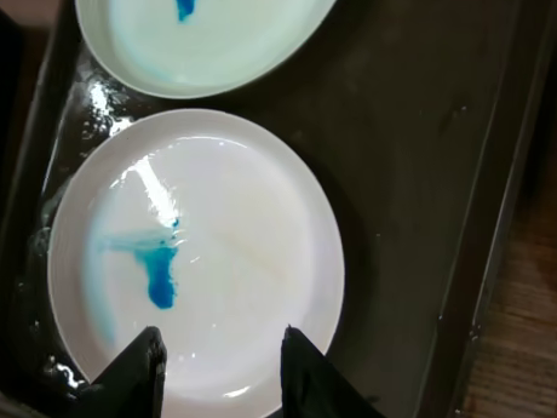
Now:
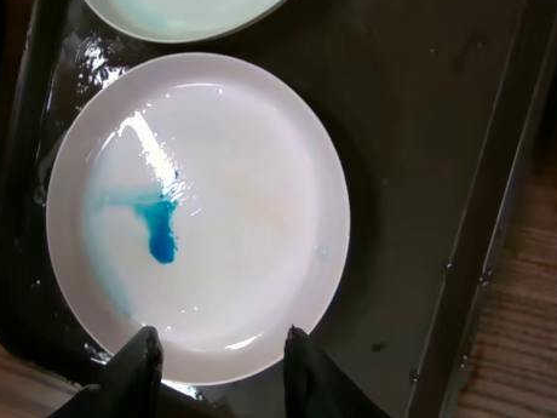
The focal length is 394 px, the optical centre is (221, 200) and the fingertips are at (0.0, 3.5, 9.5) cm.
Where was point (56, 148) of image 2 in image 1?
[62, 190]
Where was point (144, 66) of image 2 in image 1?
[149, 119]
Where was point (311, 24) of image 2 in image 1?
[309, 86]
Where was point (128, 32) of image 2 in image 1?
[135, 86]
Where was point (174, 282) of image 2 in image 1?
[173, 328]
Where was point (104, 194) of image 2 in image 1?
[105, 238]
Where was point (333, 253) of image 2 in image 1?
[329, 304]
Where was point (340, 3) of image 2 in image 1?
[335, 66]
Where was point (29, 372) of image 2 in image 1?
[21, 415]
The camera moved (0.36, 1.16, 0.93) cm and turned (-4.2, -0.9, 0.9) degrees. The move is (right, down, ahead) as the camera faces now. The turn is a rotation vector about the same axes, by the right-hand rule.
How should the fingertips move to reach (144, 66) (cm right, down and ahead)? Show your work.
In image 1: (149, 119)
Lens distortion: small
With the camera's turn undone = (149, 119) rotated by (4.2, 0.9, -0.9) degrees = (153, 90)
Shift in y = 90 - 66 = 24 px
Pixels from centre = 90 - 200 = -110 px
Depth = (focal length * move down - pixels from centre * move ahead) / shift = (394 * 1.16 - (-110) * 0.93) / 24 = (457.04 - (-102.3)) / 24 = 559.34 / 24 = 23.3 cm
Right of the camera = (x - centre x) * depth / focal length = (144 - 221) * 23.3 / 394 = -4.6 cm
Down from the camera = (y - centre y) * depth / focal length = (66 - 200) * 23.3 / 394 = -7.9 cm
From the fingertips = (right, down, depth) - fingertips = (-4.6, -7.9, 23.3) - (0.0, 3.5, 9.5) = (-4.6, -11.4, 13.8) cm
Is that point where the fingertips would close? no
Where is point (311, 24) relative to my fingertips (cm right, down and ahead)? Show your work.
In image 1: (309, 86)
Lens distortion: small
With the camera's turn undone = (309, 86) rotated by (4.2, 0.9, -0.9) degrees = (316, 52)
Shift in y = 52 - 24 = 28 px
Pixels from centre = 52 - 200 = -148 px
Depth = (focal length * move down - pixels from centre * move ahead) / shift = (394 * 1.16 - (-148) * 0.93) / 28 = (457.04 - (-137.64)) / 28 = 594.68 / 28 = 21.2 cm
Right of the camera = (x - centre x) * depth / focal length = (311 - 221) * 21.2 / 394 = 4.8 cm
Down from the camera = (y - centre y) * depth / focal length = (24 - 200) * 21.2 / 394 = -9.5 cm
From the fingertips = (right, down, depth) - fingertips = (4.8, -9.5, 21.2) - (0.0, 3.5, 9.5) = (4.8, -13.0, 11.7) cm
Is that point where the fingertips would close? no
